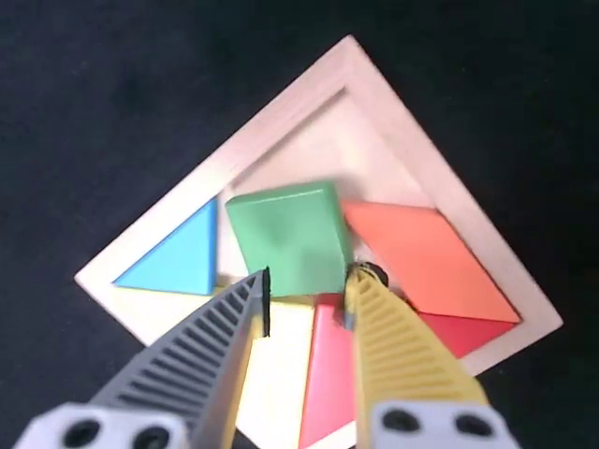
**Question:** Drawing a vertical line through the blue triangle, how many of the green square and the blue triangle lie strictly to its right in the picture: one or none?
**Answer:** one

**Question:** Sweeping your eyes right to left across the picture, which one do you see second, the green square or the blue triangle?
**Answer:** the blue triangle

